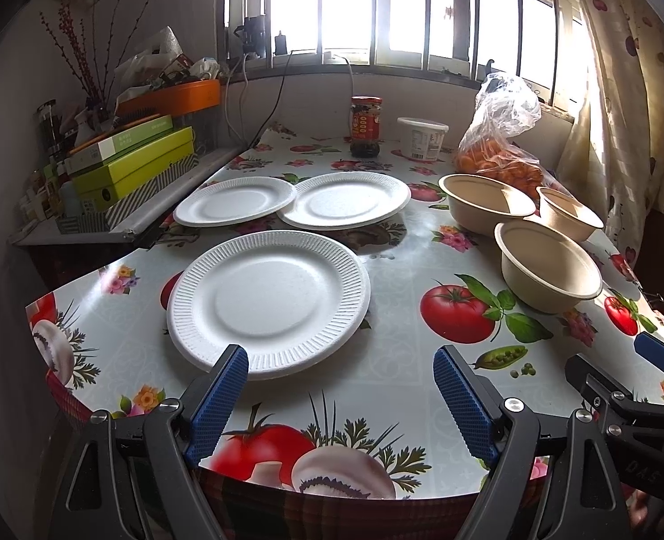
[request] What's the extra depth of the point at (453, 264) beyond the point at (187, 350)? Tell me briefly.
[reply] Around 9.2 centimetres, I think.
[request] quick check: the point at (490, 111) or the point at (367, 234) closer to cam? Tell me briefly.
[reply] The point at (367, 234) is closer to the camera.
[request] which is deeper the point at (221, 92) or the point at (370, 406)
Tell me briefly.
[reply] The point at (221, 92) is further.
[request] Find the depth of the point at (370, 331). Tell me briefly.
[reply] Somewhere near 20.5 centimetres.
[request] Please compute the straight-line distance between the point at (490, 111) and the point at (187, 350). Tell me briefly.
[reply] ~62.2 centimetres
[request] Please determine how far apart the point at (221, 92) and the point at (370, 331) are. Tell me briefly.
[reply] About 76.9 centimetres apart.
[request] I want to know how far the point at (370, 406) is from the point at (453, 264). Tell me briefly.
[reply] Around 17.5 centimetres.
